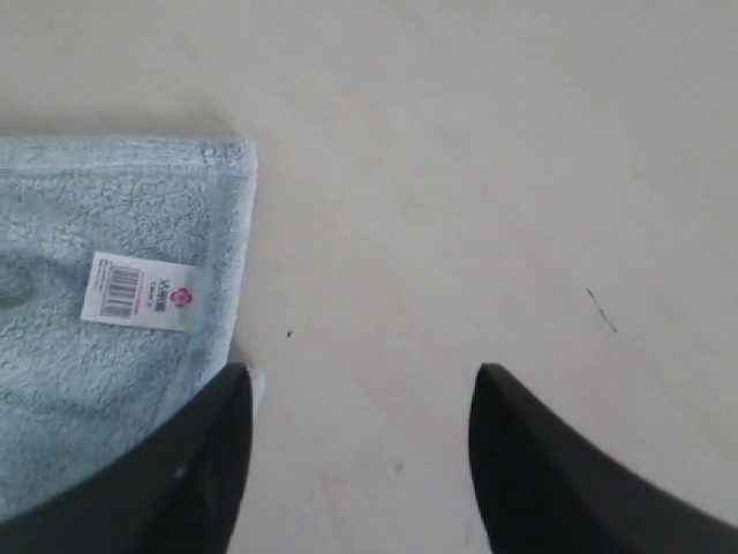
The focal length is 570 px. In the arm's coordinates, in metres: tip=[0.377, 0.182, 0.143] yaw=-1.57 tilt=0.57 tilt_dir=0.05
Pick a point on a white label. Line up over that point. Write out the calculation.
White label: pixel (132, 291)
Where the gripper would land: (367, 389)
Offset right in the image ≈ -0.110 m
Offset up in the image ≈ 0.043 m
Image right, in the arm's axes = (cos(yaw), sin(yaw)) = (cos(-1.57), sin(-1.57)) = (0.001, -1.000)
Image up, in the arm's axes = (-sin(yaw), cos(yaw)) = (1.000, 0.001)
Move = offset right × image right + offset up × image up = -0.110 × (0.001, -1.000) + 0.043 × (1.000, 0.001) = (0.043, 0.110) m
New position = tip + move = (0.377, 0.182) + (0.043, 0.110) = (0.420, 0.292) m
Length of the move = √(0.043² + 0.110²) = 0.118 m
Already lined up (within 0.02 m)? 0.118 ≥ 0.02, so no
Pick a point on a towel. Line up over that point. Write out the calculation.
Towel: pixel (88, 387)
Where the gripper would land: (367, 389)
Offset right in the image ≈ -0.124 m
Offset up in the image ≈ -0.001 m
Image right, in the arm's axes = (cos(yaw), sin(yaw)) = (cos(-1.57), sin(-1.57)) = (0.001, -1.000)
Image up, in the arm's axes = (-sin(yaw), cos(yaw)) = (1.000, 0.001)
Move = offset right × image right + offset up × image up = -0.124 × (0.001, -1.000) + (-0.001) × (1.000, 0.001) = (-0.001, 0.124) m
New position = tip + move = (0.377, 0.182) + (-0.001, 0.124) = (0.376, 0.306) m
Length of the move = √((-0.001)² + 0.124²) = 0.124 m
Already lined up (within 0.02 m)? 0.124 ≥ 0.02, so no
